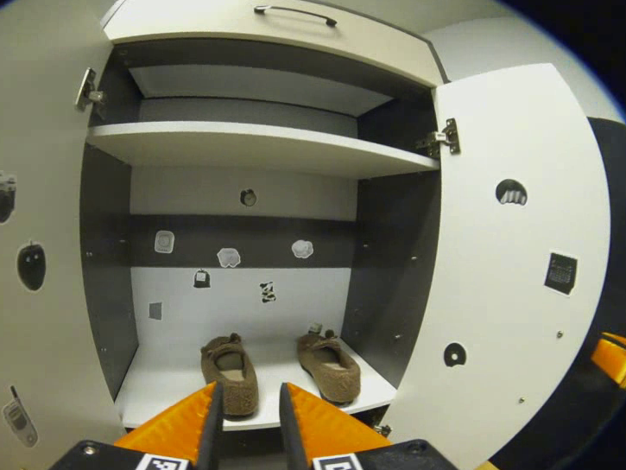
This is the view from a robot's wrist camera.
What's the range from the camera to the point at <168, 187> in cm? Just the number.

48.9

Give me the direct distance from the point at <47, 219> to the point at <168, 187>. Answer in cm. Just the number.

37.0

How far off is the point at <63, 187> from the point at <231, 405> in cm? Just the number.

36.7

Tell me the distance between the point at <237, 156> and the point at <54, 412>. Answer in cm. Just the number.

44.0

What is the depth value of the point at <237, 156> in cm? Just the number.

41.1

